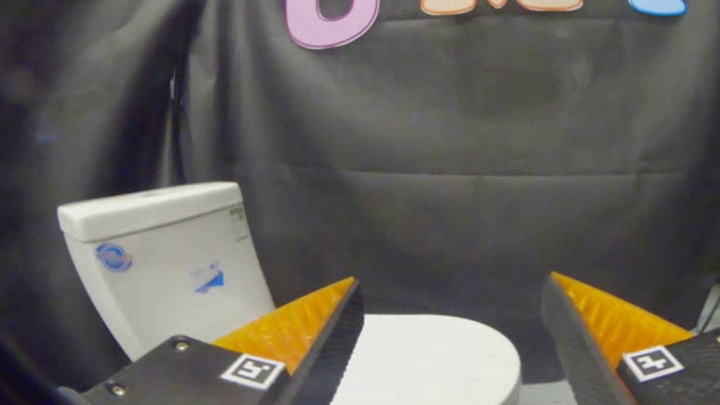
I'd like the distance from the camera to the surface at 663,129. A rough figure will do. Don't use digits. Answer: five hundred forty-two millimetres
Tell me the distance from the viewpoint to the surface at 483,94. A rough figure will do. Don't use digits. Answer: six hundred eighty-five millimetres
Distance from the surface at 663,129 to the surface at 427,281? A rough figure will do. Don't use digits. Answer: seven hundred eighteen millimetres
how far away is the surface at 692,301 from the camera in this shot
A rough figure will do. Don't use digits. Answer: six hundred twenty-eight millimetres
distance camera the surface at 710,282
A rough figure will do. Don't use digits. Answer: five hundred ninety-one millimetres
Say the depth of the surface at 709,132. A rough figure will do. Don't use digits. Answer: four hundred ninety-two millimetres
